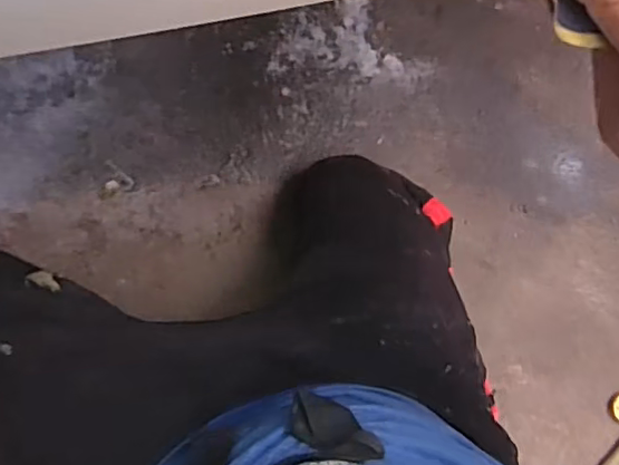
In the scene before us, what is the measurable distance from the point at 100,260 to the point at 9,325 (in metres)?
0.27

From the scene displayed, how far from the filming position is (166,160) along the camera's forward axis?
85.9 cm

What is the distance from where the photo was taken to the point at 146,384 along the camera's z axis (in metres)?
0.58

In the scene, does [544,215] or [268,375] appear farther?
[544,215]

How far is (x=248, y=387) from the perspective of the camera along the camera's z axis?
1.914 feet

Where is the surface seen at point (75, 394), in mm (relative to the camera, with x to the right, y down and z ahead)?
(-182, 130, 564)

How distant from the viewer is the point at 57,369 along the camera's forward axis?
1.881 feet

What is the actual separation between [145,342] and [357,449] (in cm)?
25.8

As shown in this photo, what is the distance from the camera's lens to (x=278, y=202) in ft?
2.71

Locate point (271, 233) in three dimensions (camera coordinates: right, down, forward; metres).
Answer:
(-0.042, 0.002, 0.833)

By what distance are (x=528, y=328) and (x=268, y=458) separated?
497mm

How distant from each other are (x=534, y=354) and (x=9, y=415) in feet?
1.95

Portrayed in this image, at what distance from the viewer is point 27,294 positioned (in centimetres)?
62.1

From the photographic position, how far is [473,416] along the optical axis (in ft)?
1.76

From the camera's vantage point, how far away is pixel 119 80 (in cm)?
87.5

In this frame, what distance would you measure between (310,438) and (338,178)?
14.36 inches

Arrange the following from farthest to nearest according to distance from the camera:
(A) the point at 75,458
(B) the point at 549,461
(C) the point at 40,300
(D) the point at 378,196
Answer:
(B) the point at 549,461 > (D) the point at 378,196 > (C) the point at 40,300 > (A) the point at 75,458

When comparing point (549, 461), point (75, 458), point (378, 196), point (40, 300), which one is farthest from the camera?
point (549, 461)

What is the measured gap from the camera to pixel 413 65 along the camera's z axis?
859 millimetres

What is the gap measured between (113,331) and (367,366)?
0.735 ft

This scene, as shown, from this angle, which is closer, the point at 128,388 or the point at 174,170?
the point at 128,388

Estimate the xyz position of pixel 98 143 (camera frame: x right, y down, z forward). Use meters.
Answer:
(-0.249, -0.107, 0.868)
